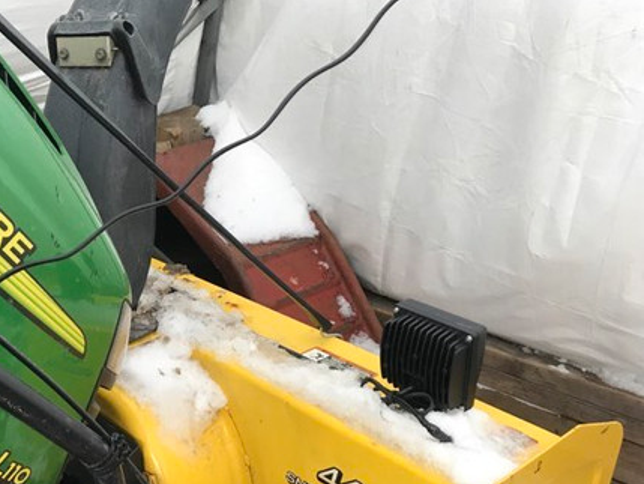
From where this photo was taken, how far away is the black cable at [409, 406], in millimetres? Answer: Estimated at 1657 millimetres.
